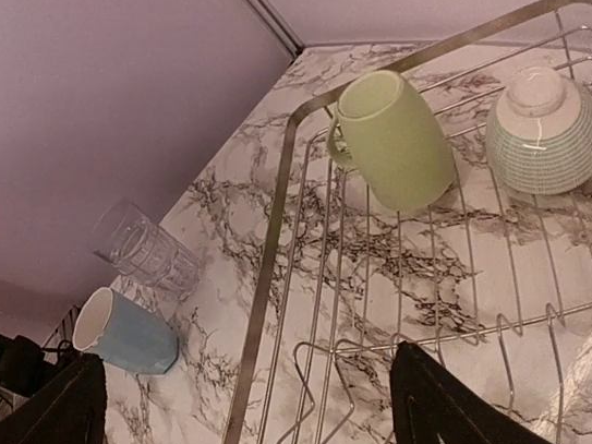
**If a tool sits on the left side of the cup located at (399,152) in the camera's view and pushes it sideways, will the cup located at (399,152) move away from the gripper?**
yes

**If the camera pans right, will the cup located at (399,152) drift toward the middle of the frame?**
yes

